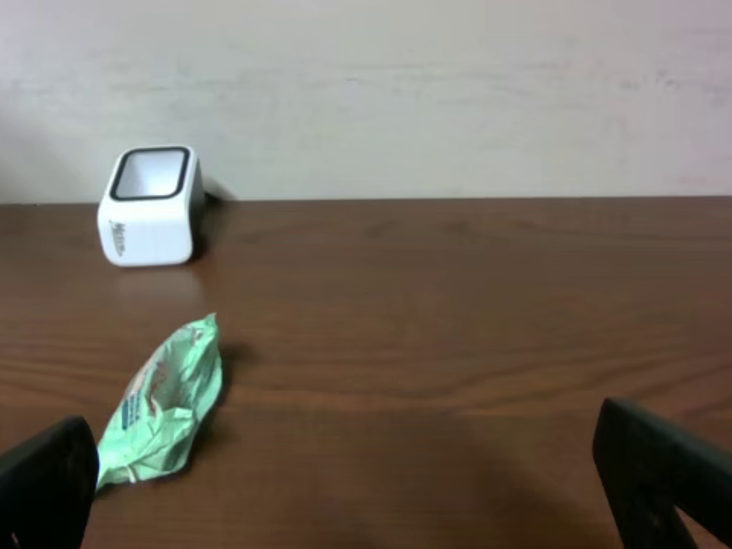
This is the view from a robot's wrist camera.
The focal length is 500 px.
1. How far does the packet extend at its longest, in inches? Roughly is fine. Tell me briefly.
Estimated 4 inches.
